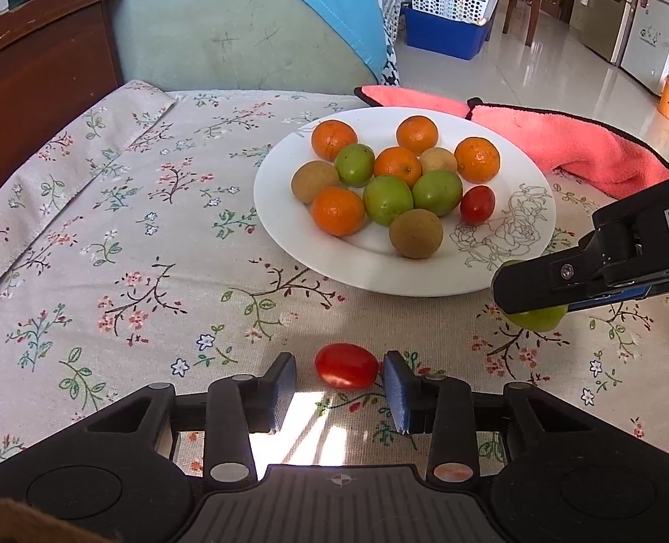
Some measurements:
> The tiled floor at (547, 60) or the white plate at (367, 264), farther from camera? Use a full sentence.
Checking the tiled floor at (547, 60) against the white plate at (367, 264), the farther from the camera turns out to be the tiled floor.
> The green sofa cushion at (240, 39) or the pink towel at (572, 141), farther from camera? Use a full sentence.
Checking the green sofa cushion at (240, 39) against the pink towel at (572, 141), the farther from the camera turns out to be the green sofa cushion.
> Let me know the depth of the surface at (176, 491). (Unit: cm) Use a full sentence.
The surface at (176, 491) has a depth from the camera of 5.3 cm.
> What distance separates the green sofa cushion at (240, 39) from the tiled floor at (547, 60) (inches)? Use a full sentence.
The distance of the green sofa cushion at (240, 39) from the tiled floor at (547, 60) is about 84.7 in.
